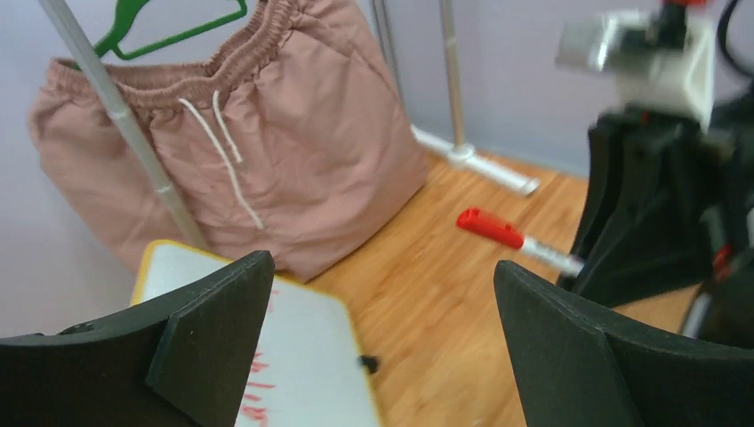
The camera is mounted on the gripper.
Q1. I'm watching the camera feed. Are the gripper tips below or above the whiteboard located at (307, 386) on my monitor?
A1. Above

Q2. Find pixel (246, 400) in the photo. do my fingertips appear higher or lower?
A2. Higher

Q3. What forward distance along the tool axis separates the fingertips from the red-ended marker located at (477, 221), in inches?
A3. 2.2in

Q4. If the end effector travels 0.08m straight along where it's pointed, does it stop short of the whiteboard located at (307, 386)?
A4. No

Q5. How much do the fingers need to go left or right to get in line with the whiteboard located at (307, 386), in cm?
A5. 8.2cm to the left

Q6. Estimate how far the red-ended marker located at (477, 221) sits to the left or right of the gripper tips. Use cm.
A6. 5.2cm to the right

